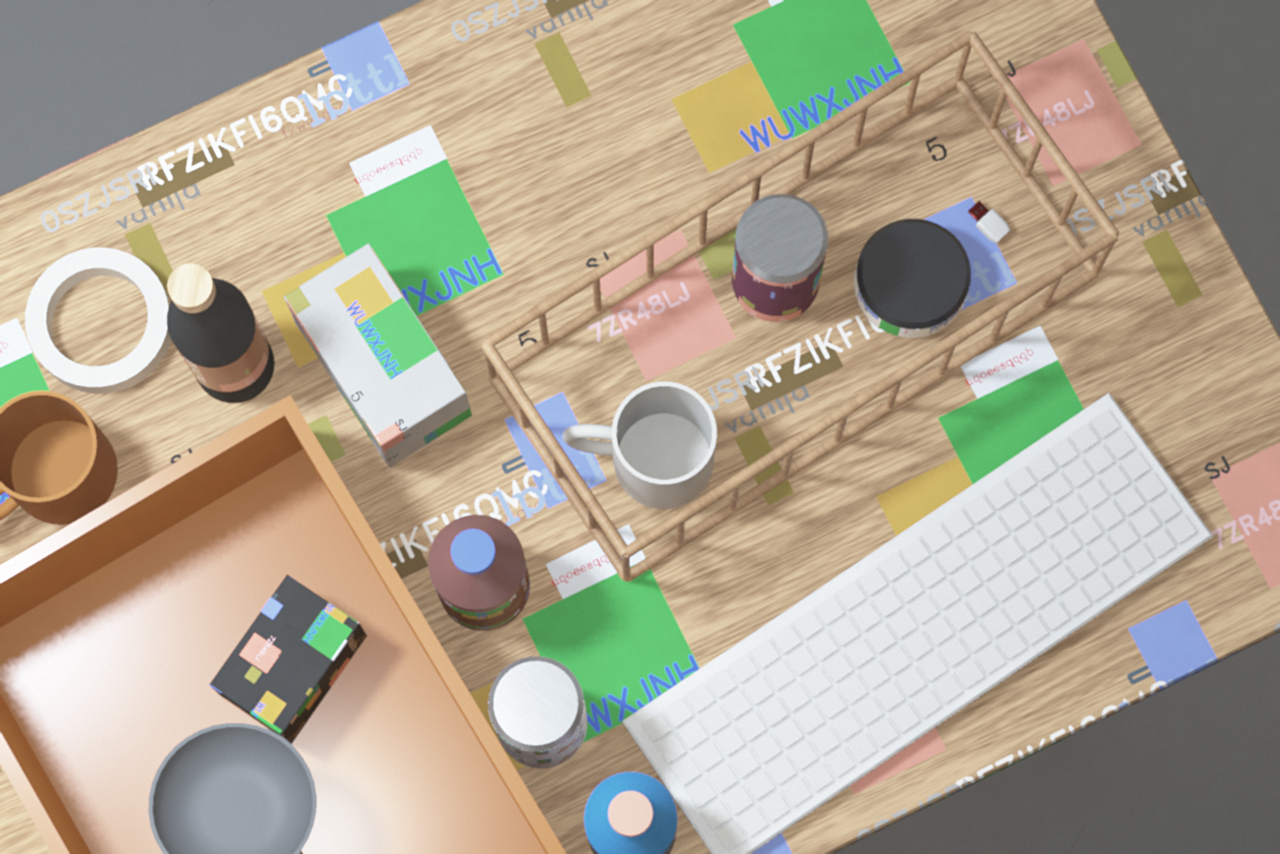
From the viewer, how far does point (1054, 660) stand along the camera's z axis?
2.278m

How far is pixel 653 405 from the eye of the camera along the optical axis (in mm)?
2283

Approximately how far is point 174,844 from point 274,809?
7.4 centimetres

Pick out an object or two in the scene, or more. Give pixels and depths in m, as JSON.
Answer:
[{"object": "bowl", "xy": [232, 794], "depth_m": 2.185}, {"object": "can", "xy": [538, 712], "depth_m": 2.149}]

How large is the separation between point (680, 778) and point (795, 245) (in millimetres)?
391

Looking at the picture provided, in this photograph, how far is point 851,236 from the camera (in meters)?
2.346

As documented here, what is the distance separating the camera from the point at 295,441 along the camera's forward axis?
2.278 metres

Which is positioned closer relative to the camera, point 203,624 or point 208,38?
point 203,624

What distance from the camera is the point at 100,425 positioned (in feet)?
7.603

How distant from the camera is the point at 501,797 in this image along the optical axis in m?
2.255

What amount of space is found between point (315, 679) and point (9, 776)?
0.223 meters

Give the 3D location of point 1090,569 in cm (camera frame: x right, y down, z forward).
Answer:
(32.8, 10.4, 227.5)

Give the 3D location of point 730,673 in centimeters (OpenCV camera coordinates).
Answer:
(6.6, 17.9, 226.3)

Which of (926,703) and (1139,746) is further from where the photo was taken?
(1139,746)

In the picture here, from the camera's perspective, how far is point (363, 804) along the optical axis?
7.397ft

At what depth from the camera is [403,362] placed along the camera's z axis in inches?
88.33

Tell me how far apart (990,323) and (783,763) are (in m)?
0.367
